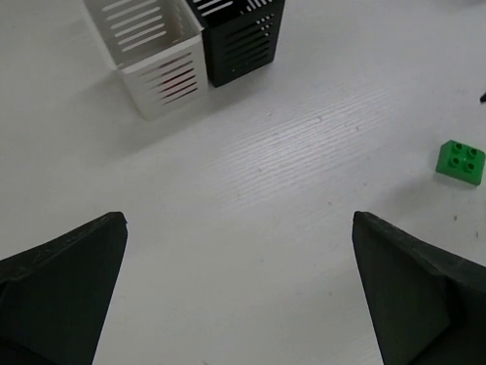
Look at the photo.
For a 2 cm opening, is the green brick @ (461, 162) narrow enough? Return a boolean. False
